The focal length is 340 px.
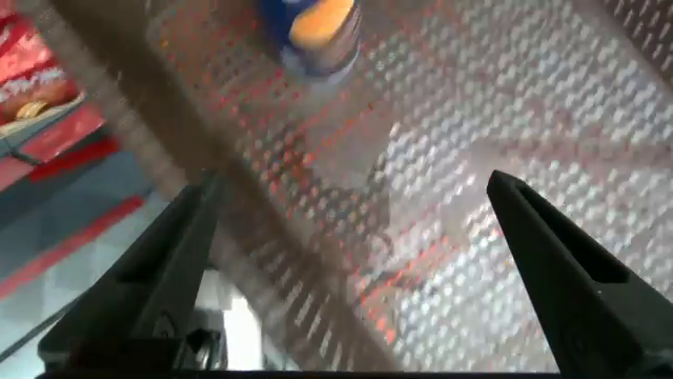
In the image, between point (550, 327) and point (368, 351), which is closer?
point (550, 327)

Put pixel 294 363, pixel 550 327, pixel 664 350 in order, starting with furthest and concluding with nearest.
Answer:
pixel 294 363
pixel 550 327
pixel 664 350

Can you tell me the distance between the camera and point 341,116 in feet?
0.892

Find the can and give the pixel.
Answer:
(313, 30)

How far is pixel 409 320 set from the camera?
0.890ft

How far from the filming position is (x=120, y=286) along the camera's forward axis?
73 mm

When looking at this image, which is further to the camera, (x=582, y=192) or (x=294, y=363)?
(x=582, y=192)

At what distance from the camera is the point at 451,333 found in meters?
0.271

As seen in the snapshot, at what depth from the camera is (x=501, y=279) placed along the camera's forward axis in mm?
273

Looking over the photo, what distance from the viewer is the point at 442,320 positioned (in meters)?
0.272

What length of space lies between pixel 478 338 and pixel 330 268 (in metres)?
0.130

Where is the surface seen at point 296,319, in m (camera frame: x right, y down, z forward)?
(-0.021, 0.075, 0.198)

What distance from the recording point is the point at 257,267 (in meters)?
0.200

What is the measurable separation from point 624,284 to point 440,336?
0.714ft

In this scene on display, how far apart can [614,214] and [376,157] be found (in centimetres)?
19.7

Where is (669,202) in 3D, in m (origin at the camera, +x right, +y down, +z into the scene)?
(0.271, 0.011, 0.275)

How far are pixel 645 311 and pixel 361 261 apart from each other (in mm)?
207

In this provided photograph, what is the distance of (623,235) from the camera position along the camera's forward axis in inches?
10.78
